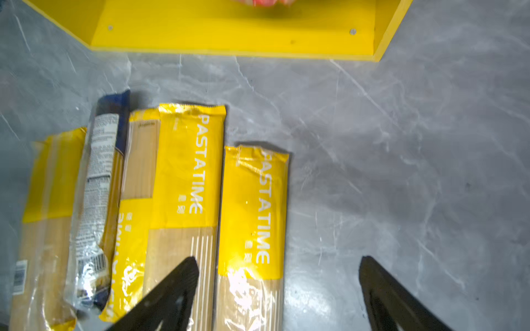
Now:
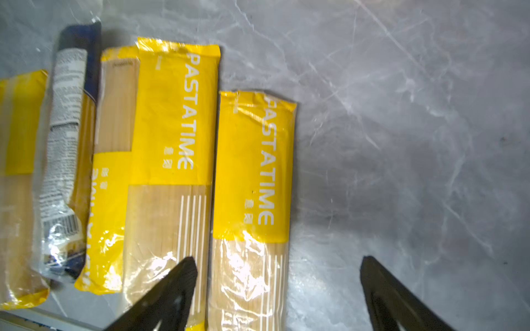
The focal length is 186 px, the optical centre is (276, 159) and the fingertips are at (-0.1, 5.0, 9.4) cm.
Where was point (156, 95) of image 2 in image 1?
[173, 151]
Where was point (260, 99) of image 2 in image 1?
[258, 154]
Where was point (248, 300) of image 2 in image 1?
out of view
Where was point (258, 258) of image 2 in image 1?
[256, 293]
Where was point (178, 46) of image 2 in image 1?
[192, 108]
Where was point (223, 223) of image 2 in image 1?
[226, 261]
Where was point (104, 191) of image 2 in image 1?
[128, 233]
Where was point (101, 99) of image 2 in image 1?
[128, 153]
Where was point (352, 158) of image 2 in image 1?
[338, 201]
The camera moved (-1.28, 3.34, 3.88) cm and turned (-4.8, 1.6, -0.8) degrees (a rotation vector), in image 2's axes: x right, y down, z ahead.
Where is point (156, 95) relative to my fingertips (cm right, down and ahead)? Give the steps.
Same point in image 1: (173, 151)
Lens distortion: small, but non-square pixels can throw off triangulation
Depth ~ 20.5 cm
Right of the camera ~ -13.3 cm
Down from the camera ~ -6.7 cm
Offset = (right, down, depth) - fingertips = (-13.3, -6.7, 20.5) - (-0.1, 5.0, 9.4) = (-13.2, -11.7, 11.1) cm
Between the fingers? no
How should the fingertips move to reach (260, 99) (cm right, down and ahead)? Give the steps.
Same point in image 1: (258, 154)
Lens distortion: small, but non-square pixels can throw off triangulation
Depth ~ 20.0 cm
Right of the camera ~ -1.8 cm
Down from the camera ~ -6.0 cm
Offset = (right, down, depth) - fingertips = (-1.8, -6.0, 20.0) - (-0.1, 5.0, 9.4) = (-1.7, -11.0, 10.6) cm
Between the fingers? no
